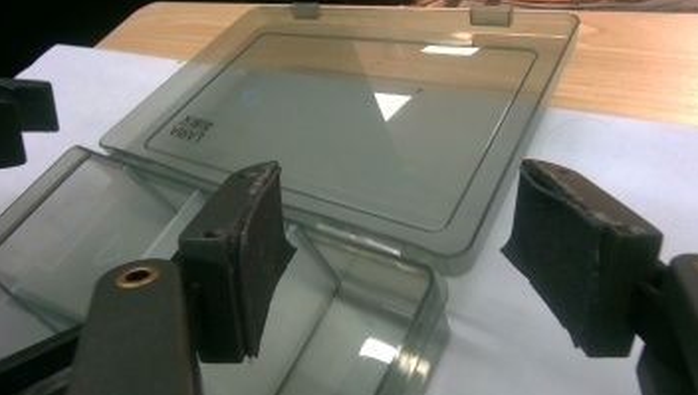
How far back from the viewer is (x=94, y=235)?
183mm

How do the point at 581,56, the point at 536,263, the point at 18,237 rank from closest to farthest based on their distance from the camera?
the point at 536,263, the point at 18,237, the point at 581,56

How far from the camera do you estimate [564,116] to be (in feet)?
0.592

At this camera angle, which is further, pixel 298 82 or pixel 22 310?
pixel 298 82

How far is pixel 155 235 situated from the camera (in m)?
0.206

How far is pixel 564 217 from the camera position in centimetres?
8.1

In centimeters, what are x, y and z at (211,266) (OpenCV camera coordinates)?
(-2.3, 1.1, 7.2)

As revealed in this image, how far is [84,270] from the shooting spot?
0.599ft

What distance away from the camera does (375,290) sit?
16.0 cm

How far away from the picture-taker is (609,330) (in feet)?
0.241

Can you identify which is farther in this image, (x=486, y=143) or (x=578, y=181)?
(x=486, y=143)

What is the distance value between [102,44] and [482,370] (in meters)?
0.485

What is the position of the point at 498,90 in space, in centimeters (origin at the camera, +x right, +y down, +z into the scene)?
(7.2, -5.1, 20.3)

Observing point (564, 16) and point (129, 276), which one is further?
point (564, 16)

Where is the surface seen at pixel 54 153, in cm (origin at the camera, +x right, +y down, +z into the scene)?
(-20.4, -3.0, 30.8)

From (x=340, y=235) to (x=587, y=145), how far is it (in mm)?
108

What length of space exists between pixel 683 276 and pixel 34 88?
0.797 feet

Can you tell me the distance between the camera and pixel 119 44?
438 millimetres

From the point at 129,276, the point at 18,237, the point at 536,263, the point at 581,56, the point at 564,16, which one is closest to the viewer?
the point at 129,276

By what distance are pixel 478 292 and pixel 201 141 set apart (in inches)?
6.87

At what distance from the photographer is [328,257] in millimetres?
153

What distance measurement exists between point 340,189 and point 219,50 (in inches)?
7.60

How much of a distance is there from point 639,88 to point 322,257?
0.174 meters
